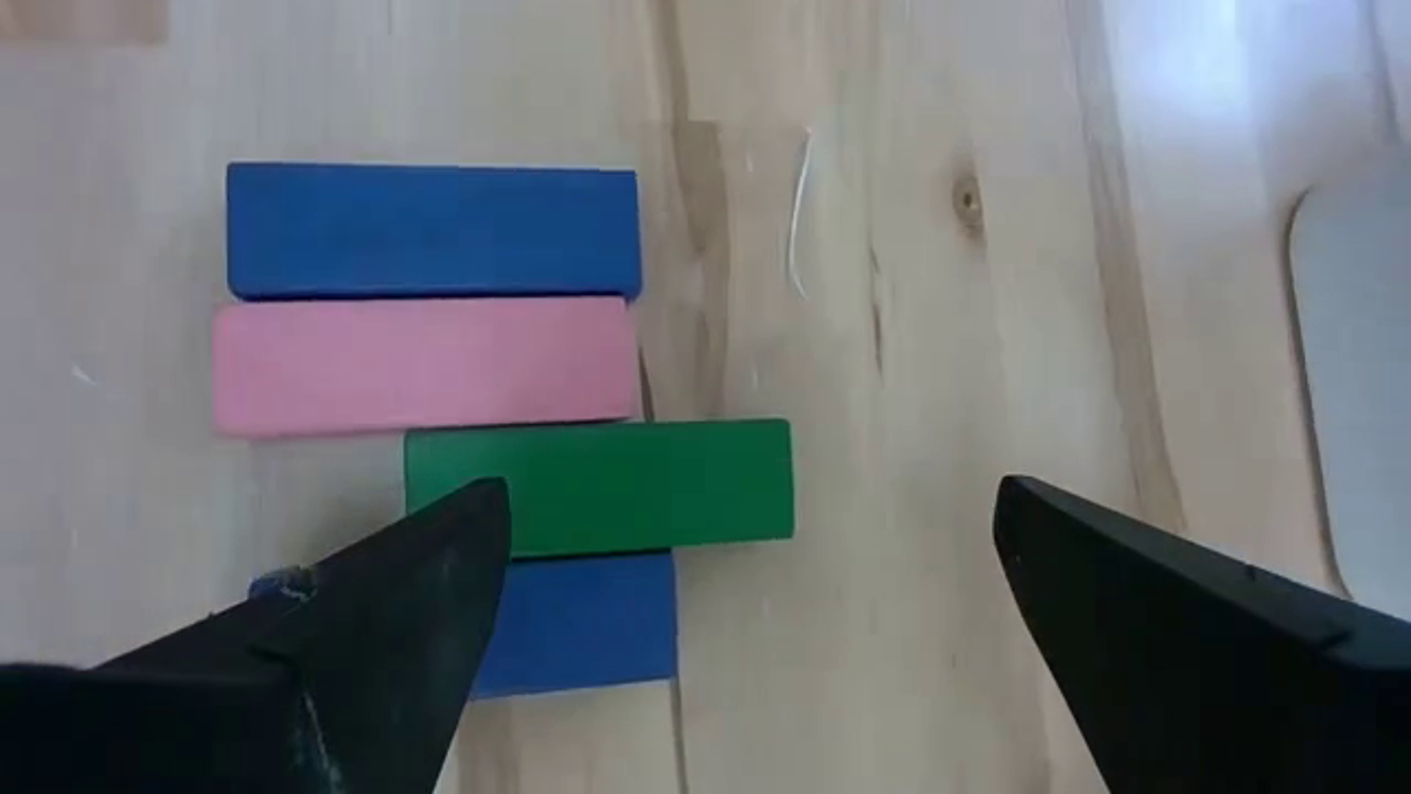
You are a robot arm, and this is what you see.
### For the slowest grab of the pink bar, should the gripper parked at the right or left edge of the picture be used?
right

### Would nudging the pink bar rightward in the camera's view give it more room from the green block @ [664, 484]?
no

